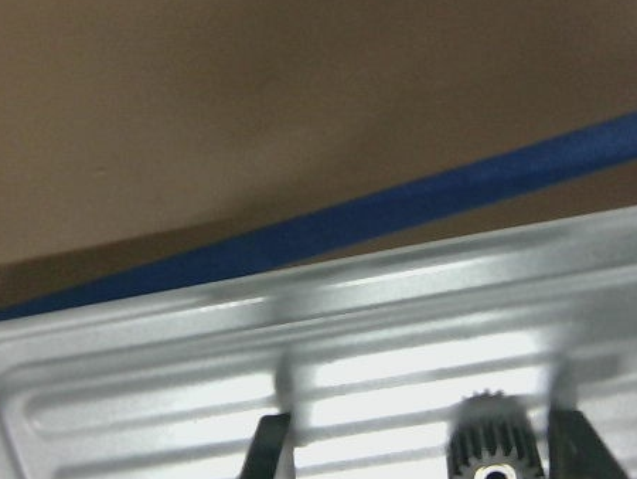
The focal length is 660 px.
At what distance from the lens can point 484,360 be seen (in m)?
0.15

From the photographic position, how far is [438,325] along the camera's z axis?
0.496 feet

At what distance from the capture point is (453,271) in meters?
0.15

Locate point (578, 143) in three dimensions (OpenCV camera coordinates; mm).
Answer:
(56, -21, 137)

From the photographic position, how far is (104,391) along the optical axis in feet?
0.55

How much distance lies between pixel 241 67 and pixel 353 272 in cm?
5.1

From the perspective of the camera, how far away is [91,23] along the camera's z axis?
14.6 centimetres

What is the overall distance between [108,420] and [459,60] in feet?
0.40

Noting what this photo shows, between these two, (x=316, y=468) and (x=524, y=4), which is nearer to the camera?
(x=524, y=4)

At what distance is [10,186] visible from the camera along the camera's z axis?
15.9cm

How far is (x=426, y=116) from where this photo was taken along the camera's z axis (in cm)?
14.0

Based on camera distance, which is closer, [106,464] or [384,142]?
[384,142]

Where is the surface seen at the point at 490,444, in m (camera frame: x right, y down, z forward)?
(0.039, 0.046, 0.149)

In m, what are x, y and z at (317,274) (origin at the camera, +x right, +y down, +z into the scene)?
(0.000, 0.008, 0.150)

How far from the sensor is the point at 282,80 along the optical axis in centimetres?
14.3

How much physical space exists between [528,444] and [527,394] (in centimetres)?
1.1

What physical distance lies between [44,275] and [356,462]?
8.8 centimetres

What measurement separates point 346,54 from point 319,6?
1.1cm

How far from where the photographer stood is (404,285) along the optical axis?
149mm

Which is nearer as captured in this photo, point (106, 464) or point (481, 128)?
point (481, 128)
